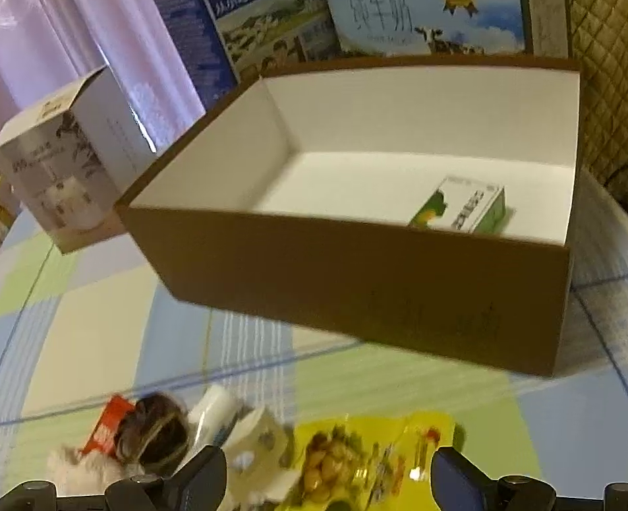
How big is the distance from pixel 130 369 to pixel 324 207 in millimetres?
241

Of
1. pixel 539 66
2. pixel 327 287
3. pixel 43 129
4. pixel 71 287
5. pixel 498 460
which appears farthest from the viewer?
pixel 71 287

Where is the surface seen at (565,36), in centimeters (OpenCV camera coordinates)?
(28.4, -26.7, 48.2)

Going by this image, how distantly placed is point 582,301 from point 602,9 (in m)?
0.49

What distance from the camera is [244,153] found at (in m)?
0.52

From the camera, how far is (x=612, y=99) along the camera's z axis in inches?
24.41

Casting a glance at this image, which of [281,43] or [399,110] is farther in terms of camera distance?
[281,43]

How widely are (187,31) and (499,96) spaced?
0.35 meters

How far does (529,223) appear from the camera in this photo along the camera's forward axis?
395 millimetres

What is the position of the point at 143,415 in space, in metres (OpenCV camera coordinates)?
(-0.120, 0.108, 0.316)

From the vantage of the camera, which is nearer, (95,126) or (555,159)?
(555,159)

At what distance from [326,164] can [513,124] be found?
0.21 m

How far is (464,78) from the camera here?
1.388ft

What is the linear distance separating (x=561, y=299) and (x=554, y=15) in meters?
0.39

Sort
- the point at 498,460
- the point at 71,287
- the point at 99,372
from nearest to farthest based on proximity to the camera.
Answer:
the point at 498,460 → the point at 99,372 → the point at 71,287

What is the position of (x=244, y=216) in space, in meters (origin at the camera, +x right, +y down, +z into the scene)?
(-0.044, -0.025, 0.311)

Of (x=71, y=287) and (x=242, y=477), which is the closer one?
(x=242, y=477)

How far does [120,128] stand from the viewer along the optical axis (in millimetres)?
566

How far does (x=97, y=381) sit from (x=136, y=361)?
0.149 ft

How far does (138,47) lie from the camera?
55.41 inches

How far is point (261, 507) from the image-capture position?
0.875 ft

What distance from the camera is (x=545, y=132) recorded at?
16.52 inches

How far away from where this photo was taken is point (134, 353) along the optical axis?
0.42m
